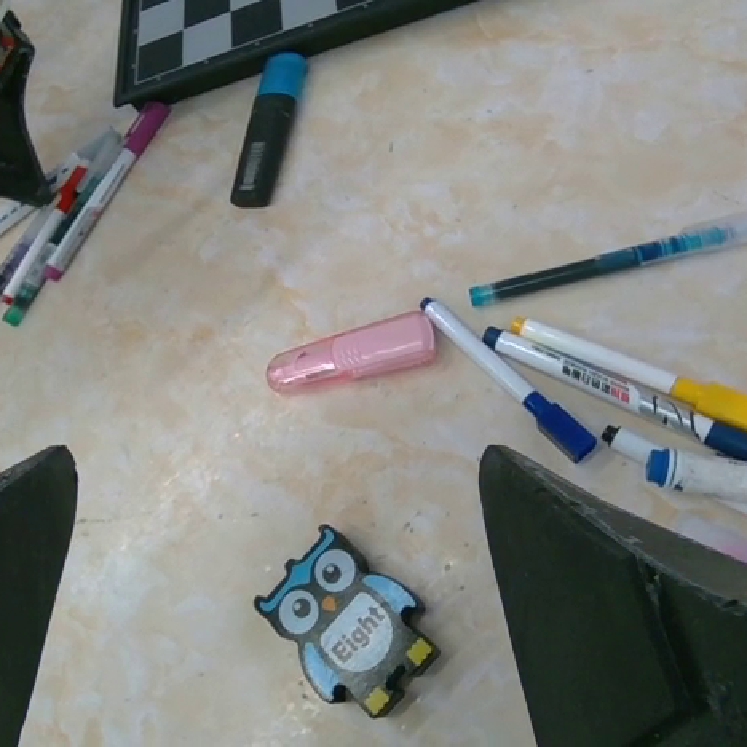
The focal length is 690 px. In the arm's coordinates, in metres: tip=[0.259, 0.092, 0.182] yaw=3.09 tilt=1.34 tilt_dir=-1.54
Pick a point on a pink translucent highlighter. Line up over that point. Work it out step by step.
Pink translucent highlighter: pixel (387, 347)
Spot straight below the gripper: (413, 586)
Gap right in the picture: about -0.002 m
Gap up in the picture: about 0.108 m
Picture right, in the arm's axes = (cos(yaw), sin(yaw)) = (cos(3.09), sin(3.09)) = (-0.999, 0.052)
Picture up, in the arm's axes = (-sin(yaw), cos(yaw)) = (-0.052, -0.999)
Move = gap right * picture right + gap up * picture up = -0.002 * (-0.999, 0.052) + 0.108 * (-0.052, -0.999) = (-0.004, -0.108) m
Target = tip + move = (0.259, 0.092) + (-0.004, -0.108) = (0.255, -0.016) m
Distance to move = sqrt((-0.004)^2 + (-0.108)^2) = 0.108 m
Lined up already (within 0.02 m)? 0.108 >= 0.02, so no
